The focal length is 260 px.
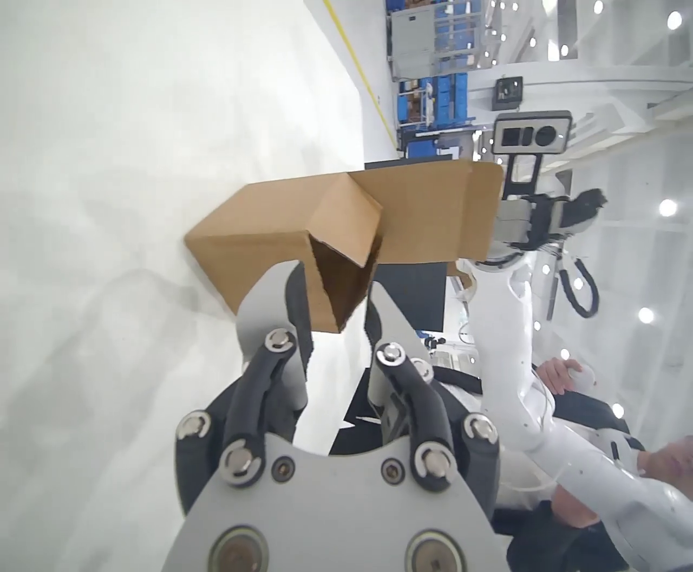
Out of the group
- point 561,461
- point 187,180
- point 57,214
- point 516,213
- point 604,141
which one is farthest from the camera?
point 604,141

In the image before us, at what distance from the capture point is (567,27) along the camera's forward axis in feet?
14.94

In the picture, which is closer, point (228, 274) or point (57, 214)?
point (57, 214)

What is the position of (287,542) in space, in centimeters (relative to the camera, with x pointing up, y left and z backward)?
(-4.9, 1.0, -4.7)

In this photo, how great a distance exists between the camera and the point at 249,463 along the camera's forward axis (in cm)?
5.5

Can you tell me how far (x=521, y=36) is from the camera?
16.524ft

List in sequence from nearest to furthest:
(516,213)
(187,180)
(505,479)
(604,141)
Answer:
(187,180)
(516,213)
(505,479)
(604,141)

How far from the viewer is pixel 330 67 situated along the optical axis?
0.35 m

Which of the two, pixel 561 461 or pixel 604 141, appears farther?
pixel 604 141

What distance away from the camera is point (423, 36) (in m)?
4.39

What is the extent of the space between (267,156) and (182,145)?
0.09 meters

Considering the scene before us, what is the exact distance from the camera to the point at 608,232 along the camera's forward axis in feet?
15.94

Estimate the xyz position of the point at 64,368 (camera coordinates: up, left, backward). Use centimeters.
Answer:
(-3.1, 10.8, -9.5)

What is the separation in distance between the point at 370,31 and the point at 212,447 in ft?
16.22

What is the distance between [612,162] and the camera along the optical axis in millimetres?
4877

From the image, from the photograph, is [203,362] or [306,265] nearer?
[306,265]

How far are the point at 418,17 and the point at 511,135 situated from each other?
20.674 feet

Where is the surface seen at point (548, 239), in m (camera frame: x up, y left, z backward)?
(0.041, -0.171, -0.204)

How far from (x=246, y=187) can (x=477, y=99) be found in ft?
24.69

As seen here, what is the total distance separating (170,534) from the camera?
135 millimetres

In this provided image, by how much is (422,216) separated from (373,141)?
4.27m

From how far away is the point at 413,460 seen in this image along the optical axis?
0.06m

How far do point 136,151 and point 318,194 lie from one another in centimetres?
9.4
